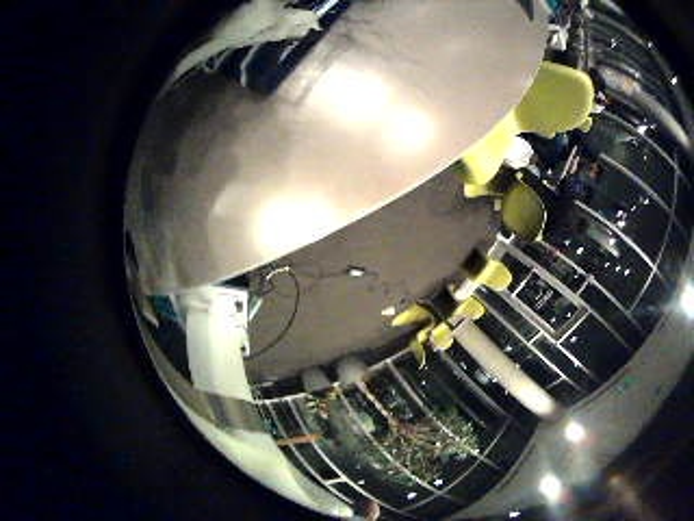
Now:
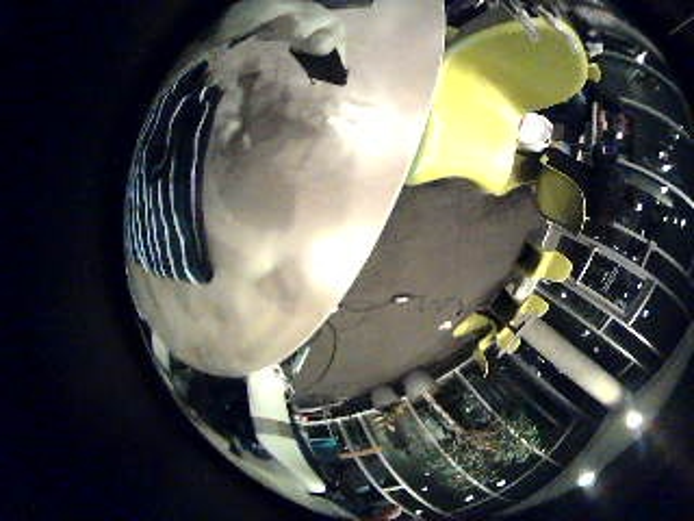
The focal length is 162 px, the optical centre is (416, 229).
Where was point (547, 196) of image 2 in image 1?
[512, 210]
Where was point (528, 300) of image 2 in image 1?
[466, 302]
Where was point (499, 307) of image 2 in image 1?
[439, 303]
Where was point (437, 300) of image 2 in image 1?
[386, 283]
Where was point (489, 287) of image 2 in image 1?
[433, 282]
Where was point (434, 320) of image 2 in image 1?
[381, 303]
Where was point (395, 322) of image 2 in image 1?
[342, 298]
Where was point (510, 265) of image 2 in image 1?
[457, 266]
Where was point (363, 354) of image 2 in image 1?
[301, 330]
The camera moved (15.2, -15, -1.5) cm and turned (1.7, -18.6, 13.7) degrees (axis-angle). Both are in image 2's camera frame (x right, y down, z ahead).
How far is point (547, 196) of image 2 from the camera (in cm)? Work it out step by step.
Match in image 1: (512, 210)
Lens distortion: too large to triangulate
Depth by eye ≈ 91.4 cm
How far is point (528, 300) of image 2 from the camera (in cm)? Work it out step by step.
Match in image 1: (466, 302)
Lens distortion: too large to triangulate
Depth by eye ≈ 233.4 cm
